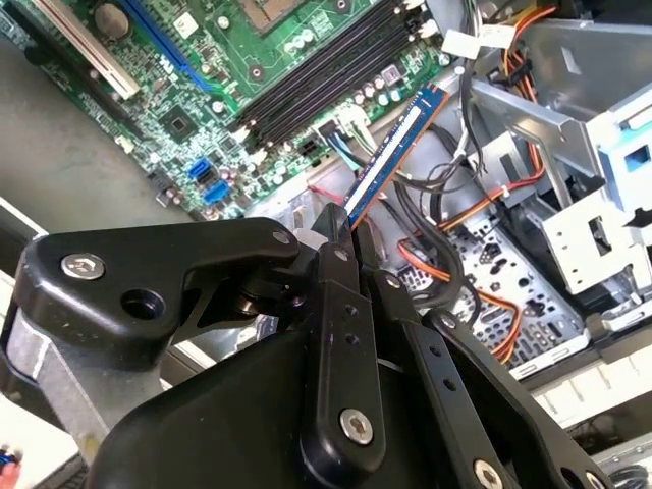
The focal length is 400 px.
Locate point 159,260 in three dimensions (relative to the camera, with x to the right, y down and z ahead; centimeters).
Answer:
(-3.3, 0.3, 8.0)

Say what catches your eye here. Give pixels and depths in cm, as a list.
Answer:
- ram (392,154): 15.0 cm

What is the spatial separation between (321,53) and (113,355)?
0.895 ft

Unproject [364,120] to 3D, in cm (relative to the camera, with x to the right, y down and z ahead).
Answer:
(2.9, -9.1, 29.7)

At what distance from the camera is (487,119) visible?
0.313 metres

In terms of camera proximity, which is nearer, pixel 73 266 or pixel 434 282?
pixel 73 266

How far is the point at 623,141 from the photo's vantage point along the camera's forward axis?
0.185 meters

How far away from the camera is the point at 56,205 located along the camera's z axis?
0.763ft

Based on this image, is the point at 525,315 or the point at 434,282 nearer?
the point at 525,315

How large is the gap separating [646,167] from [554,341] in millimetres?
127

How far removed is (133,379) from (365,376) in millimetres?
40

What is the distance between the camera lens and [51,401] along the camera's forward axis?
0.067m

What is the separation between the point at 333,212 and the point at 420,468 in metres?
0.099

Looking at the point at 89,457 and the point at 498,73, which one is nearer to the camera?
the point at 89,457

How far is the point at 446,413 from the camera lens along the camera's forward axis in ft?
0.238

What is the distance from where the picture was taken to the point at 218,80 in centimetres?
29.6

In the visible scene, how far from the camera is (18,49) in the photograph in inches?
10.87

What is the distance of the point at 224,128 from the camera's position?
314 millimetres
